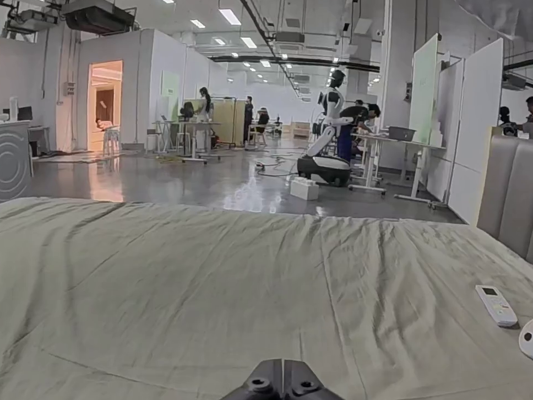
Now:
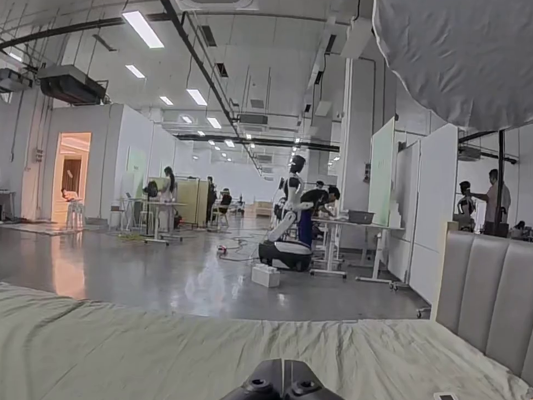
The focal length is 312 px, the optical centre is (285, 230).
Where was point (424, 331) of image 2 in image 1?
[465, 234]
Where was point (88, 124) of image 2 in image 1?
[118, 52]
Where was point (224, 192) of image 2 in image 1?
[262, 111]
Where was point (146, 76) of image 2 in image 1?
[175, 1]
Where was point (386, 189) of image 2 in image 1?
[428, 108]
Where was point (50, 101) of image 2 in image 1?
[78, 34]
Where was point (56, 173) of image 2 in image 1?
[89, 104]
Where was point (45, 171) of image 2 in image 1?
[78, 103]
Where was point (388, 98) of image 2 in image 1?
[430, 17]
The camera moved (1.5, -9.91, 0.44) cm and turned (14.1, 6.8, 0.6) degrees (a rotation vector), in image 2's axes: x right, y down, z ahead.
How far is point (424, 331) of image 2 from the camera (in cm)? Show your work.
Match in image 1: (465, 234)
Lens distortion: too large to triangulate
Depth by eye ≈ 96.5 cm
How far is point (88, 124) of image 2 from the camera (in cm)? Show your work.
Match in image 1: (118, 52)
Lens distortion: too large to triangulate
Depth by eye ≈ 615.1 cm
